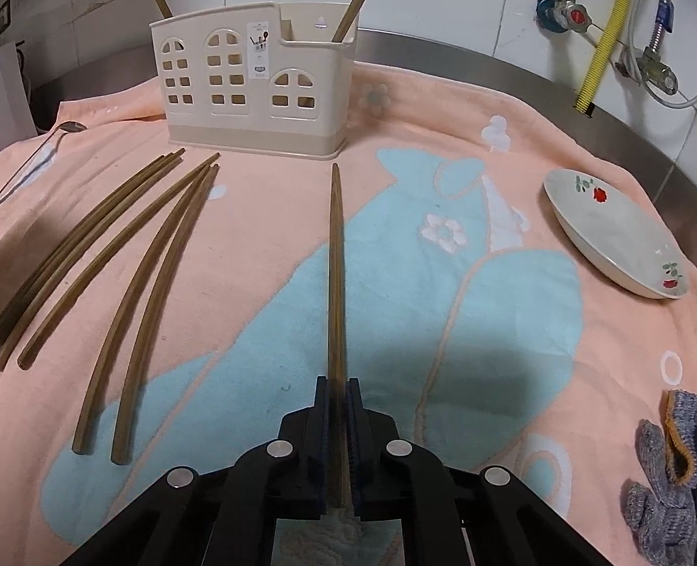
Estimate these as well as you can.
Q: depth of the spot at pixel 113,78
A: 31.8 cm
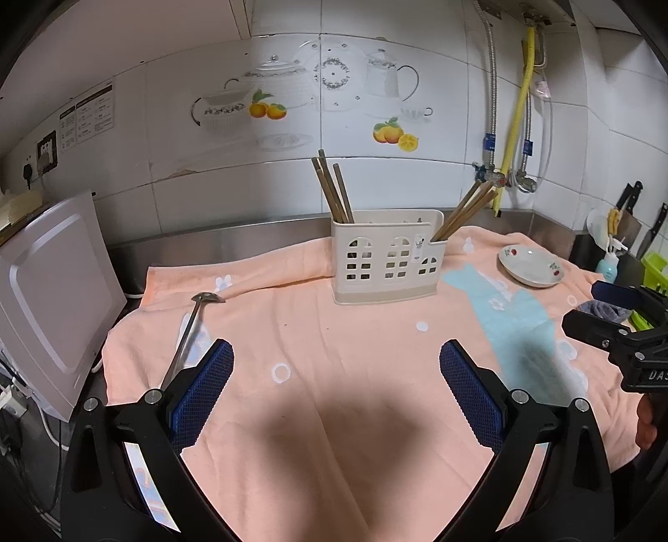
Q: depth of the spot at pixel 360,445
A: 21.6 cm
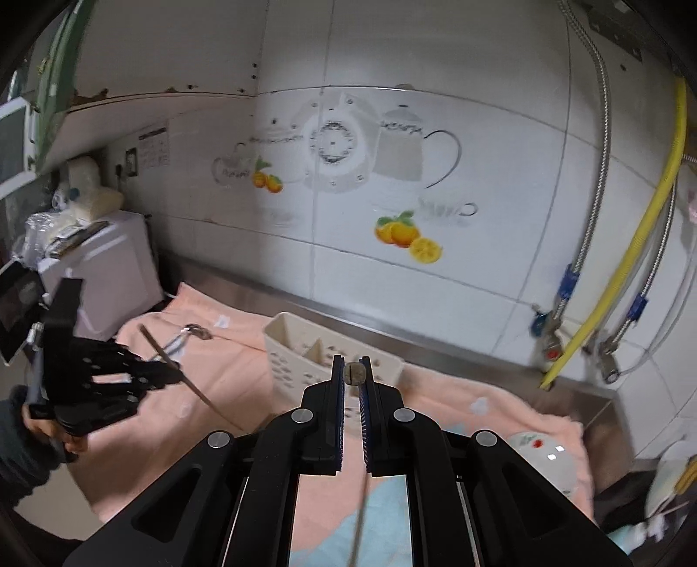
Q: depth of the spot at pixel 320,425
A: 7.4 cm
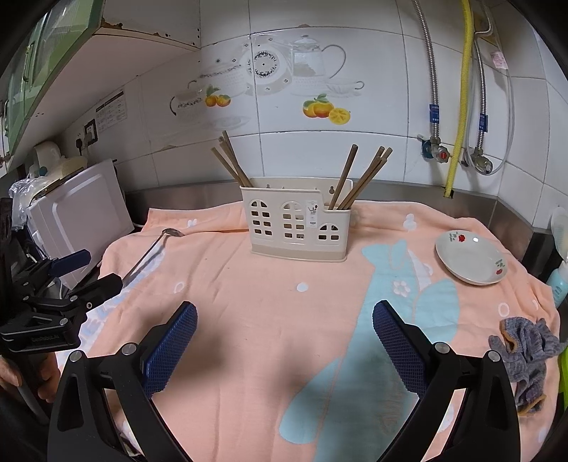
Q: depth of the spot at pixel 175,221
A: 56.4 cm
